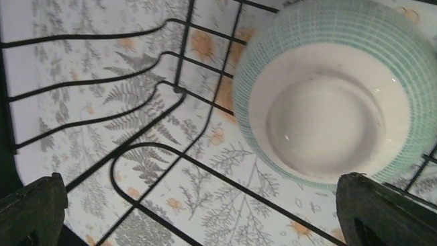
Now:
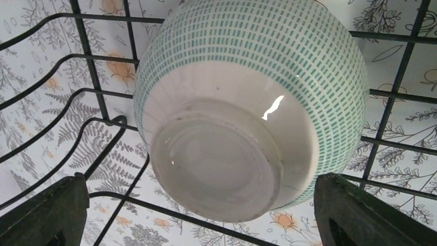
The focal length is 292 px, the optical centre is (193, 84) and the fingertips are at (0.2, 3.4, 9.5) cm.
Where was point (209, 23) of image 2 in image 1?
[336, 17]
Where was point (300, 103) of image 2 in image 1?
[404, 89]
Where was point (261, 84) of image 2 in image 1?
[378, 69]
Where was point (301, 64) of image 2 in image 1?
[410, 62]
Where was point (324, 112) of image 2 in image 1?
[420, 102]
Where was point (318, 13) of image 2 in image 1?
[420, 33]
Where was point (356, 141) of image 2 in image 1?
[431, 138]
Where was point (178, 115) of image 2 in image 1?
[310, 76]
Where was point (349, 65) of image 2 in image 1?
out of view
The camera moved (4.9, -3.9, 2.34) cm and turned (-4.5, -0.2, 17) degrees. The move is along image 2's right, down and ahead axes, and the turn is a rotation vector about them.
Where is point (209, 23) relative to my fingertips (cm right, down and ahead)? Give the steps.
Match in image 1: (336, 17)
Lens distortion: small
Corrected for the turn = (336, 17) rotated by (4.5, 0.2, -17) degrees = (311, -48)
Parallax in x = 311 − 209 = 102 px
Pixels from centre = 311 − 193 = 118 px
Depth = (focal length × move right − pixels from centre × move ahead) / parallax = (292 × 4.9 − 118 × 2.34) / 102 = (1430.8 − 276.12) / 102 = 1154.68 / 102 = 11.3 cm
Right of the camera = (x − centre x) × depth / focal length = (209 − 193) × 11.3 / 292 = 0.6 cm
Down from the camera = (y − centre y) × depth / focal length = (23 − 84) × 11.3 / 292 = -2.4 cm
Offset = (right, down, depth) − fingertips = (0.6, -2.4, 11.3) − (0.2, 3.4, 9.5) = (0.4, -5.8, 1.8) cm
Is that point where the fingertips would close? no
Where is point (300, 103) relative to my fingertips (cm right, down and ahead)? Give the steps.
Match in image 1: (404, 89)
Lens distortion: small
Corrected for the turn = (404, 89) rotated by (4.5, 0.2, -17) degrees = (396, 3)
Parallax in y = 3 − 103 = -100 px
Pixels from centre = 3 − 84 = -81 px
Depth = (focal length × move down − pixels from centre × move ahead) / parallax = (292 × (-3.9) − (-81) × 2.34) / (-100) = (-1138.8 − (-189.54)) / (-100) = -949.26 / (-100) = 9.5 cm
Right of the camera = (x − centre x) × depth / focal length = (300 − 193) × 9.5 / 292 = 3.5 cm
Down from the camera = (y − centre y) × depth / focal length = (103 − 84) × 9.5 / 292 = 0.6 cm
Offset = (right, down, depth) − fingertips = (3.5, 0.6, 9.5) − (0.2, 3.4, 9.5) = (3.3, -2.8, 0.0) cm
Is that point where the fingertips would close? no
